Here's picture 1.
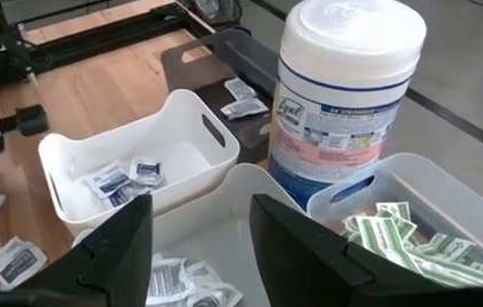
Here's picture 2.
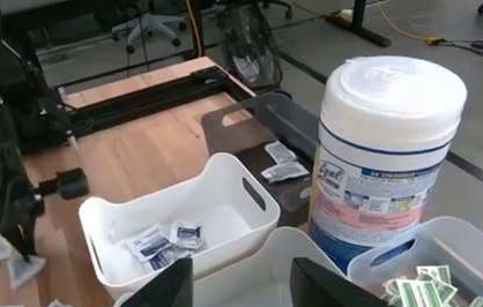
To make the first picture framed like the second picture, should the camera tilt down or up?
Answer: Up
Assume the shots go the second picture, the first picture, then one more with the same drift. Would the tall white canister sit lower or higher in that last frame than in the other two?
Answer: Higher
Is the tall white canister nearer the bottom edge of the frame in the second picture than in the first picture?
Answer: Yes
